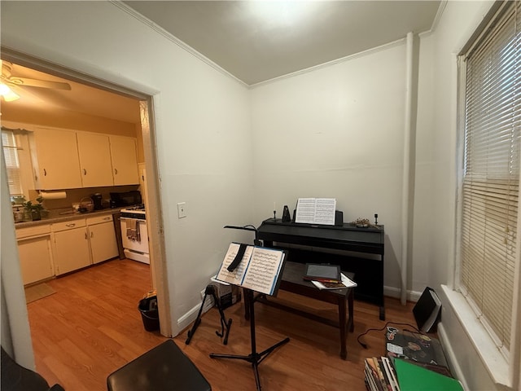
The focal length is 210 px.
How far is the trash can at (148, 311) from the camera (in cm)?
190.9
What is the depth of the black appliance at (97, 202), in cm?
377.0
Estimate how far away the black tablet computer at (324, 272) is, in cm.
169.8
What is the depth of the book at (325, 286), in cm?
156.6
